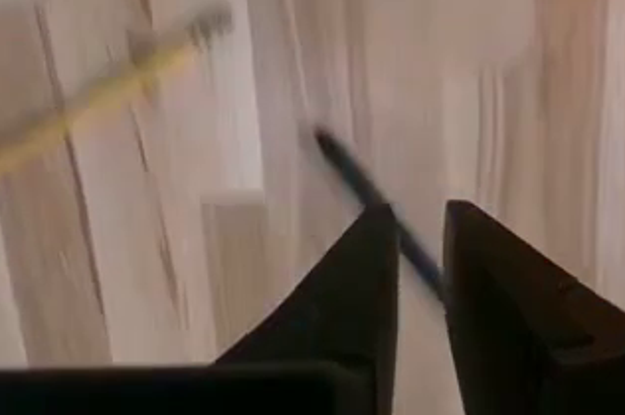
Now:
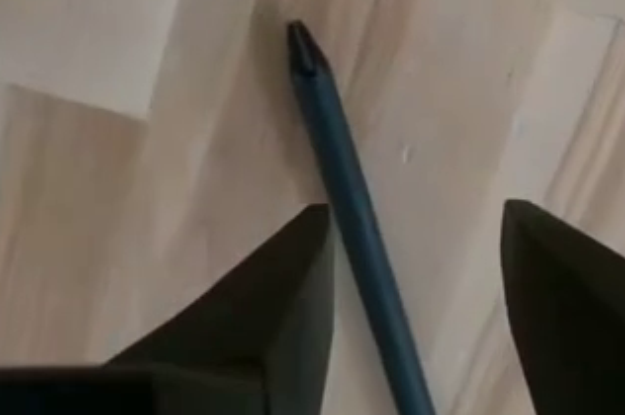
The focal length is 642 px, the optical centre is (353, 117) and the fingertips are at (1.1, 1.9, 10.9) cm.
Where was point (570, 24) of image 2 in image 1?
[454, 86]
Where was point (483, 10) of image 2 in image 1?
[407, 90]
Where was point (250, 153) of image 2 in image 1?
[318, 198]
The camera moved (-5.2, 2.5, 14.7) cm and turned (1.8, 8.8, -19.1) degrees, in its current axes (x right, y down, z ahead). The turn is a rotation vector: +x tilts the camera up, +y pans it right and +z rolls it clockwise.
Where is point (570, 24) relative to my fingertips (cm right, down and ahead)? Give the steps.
Same point in image 1: (454, 86)
Lens distortion: small
Corrected for the turn = (454, 86) rotated by (-1.8, -8.8, 19.1) degrees = (358, 124)
Disparity in x = 358 − 570 = -212 px
Pixels from centre = 358 − 353 = 5 px
Depth = (focal length × move right − pixels from centre × move ahead) / disparity = (642 × (-5.2) − 5 × 14.7) / (-212) = (-3338.4 − 73.5) / (-212) = -3411.9 / (-212) = 16.1 cm
Right of the camera = (x − centre x) × depth / focal length = (570 − 353) × 16.1 / 642 = 5.4 cm
Down from the camera = (y − centre y) × depth / focal length = (24 − 117) × 16.1 / 642 = -2.3 cm
From the fingertips = (right, down, depth) − fingertips = (5.4, -2.3, 16.1) − (1.1, 1.9, 10.9) = (4.3, -4.2, 5.2) cm
Between the fingers? no
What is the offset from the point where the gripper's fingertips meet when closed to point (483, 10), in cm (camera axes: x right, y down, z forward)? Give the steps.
Same point in image 1: (407, 90)
Lens distortion: small
Corrected for the turn = (407, 90) rotated by (-1.8, -8.8, 19.1) degrees = (313, 113)
Disparity in x = 313 − 483 = -170 px
Pixels from centre = 313 − 353 = -40 px
Depth = (focal length × move right − pixels from centre × move ahead) / disparity = (642 × (-5.2) − (-40) × 14.7) / (-170) = (-3338.4 − (-588)) / (-170) = -2750.4 / (-170) = 16.2 cm
Right of the camera = (x − centre x) × depth / focal length = (483 − 353) × 16.2 / 642 = 3.3 cm
Down from the camera = (y − centre y) × depth / focal length = (10 − 117) × 16.2 / 642 = -2.7 cm
From the fingertips = (right, down, depth) − fingertips = (3.3, -2.7, 16.2) − (1.1, 1.9, 10.9) = (2.2, -4.6, 5.3) cm
Between the fingers? no
